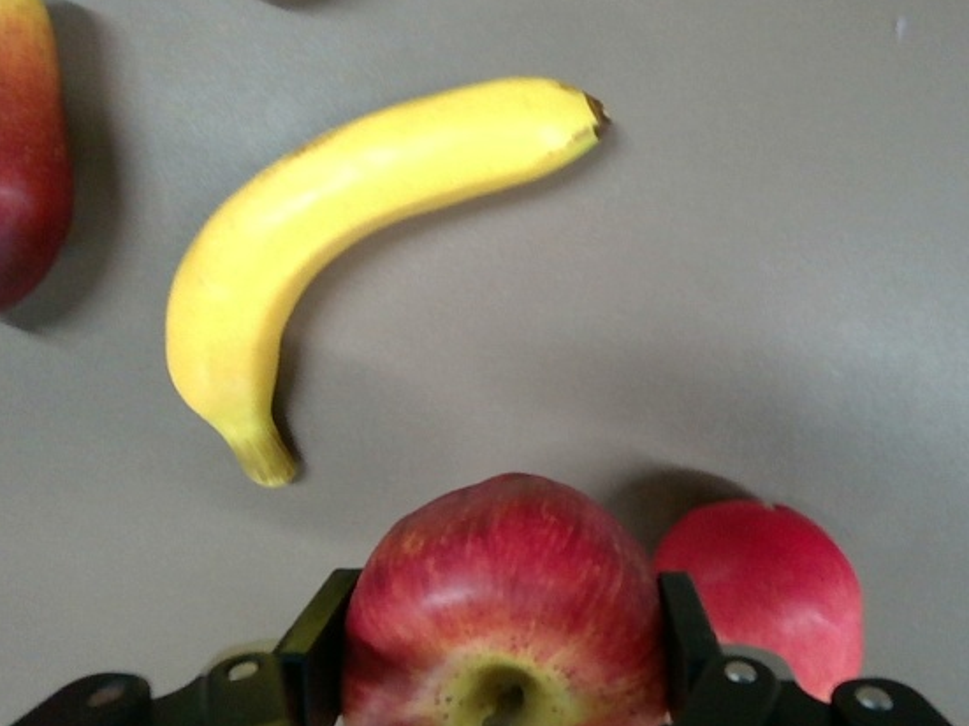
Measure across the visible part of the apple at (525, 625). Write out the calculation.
Real span ≈ 6.1 cm
Edge pixels: (347, 625), (660, 625)
Span in the image = 660 - 347 = 313 px
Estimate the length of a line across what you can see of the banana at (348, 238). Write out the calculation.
Real span ≈ 15.8 cm
Edge pixels: (194, 410), (491, 81)
Span in the image = √((491 - 194)² + (410 - 81)²) = 443 px
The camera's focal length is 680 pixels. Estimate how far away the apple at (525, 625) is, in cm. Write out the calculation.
Depth = focal length × real span / span in the image = 680 × 6.1 / 313 = 13.3 cm
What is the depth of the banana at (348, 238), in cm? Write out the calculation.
Depth = focal length × real span / span in the image = 680 × 15.8 / 443 = 24.3 cm
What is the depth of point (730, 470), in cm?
27.8
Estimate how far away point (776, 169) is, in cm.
26.2
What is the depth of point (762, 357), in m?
0.272
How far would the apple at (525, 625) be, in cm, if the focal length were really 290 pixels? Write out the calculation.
Depth = focal length × real span / span in the image = 290 × 6.1 / 313 = 5.7 cm
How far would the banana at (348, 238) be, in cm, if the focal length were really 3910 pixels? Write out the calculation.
Depth = focal length × real span / span in the image = 3910 × 15.8 / 443 = 139.5 cm
